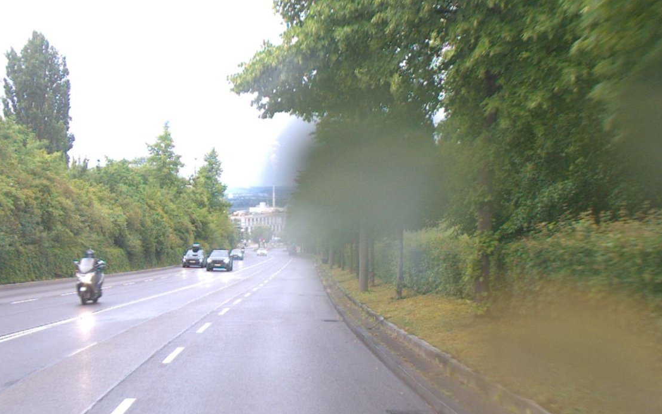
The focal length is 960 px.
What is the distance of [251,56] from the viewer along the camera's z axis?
16.3 meters

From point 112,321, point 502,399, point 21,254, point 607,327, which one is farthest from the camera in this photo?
point 21,254

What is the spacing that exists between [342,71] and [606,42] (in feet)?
28.2

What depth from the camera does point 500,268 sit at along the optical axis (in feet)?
54.5

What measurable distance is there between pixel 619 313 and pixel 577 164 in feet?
32.2

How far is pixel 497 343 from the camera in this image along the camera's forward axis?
1267cm

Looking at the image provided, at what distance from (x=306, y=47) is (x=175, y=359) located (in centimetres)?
501

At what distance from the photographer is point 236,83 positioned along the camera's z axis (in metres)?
16.4

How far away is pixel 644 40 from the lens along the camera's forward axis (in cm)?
704

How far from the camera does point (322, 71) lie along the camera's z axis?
15483mm

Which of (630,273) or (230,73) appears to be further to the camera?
(230,73)

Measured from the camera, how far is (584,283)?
1227 cm

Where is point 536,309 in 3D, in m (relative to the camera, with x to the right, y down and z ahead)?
(3.02, 1.44, 14.37)

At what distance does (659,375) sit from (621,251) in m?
2.89

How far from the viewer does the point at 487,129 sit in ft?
53.3

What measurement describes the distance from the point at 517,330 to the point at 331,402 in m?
4.11

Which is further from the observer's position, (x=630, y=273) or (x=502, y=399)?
(x=630, y=273)

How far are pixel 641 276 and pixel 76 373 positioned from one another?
712cm

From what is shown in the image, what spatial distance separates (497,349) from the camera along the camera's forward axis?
1200 centimetres

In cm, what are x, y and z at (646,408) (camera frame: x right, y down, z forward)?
(233, 143, 727)

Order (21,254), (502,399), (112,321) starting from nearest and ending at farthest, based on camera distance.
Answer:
(502,399) < (112,321) < (21,254)

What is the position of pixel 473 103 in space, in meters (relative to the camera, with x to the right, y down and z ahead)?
(2.45, -1.70, 16.99)

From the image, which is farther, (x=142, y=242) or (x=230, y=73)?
(x=142, y=242)
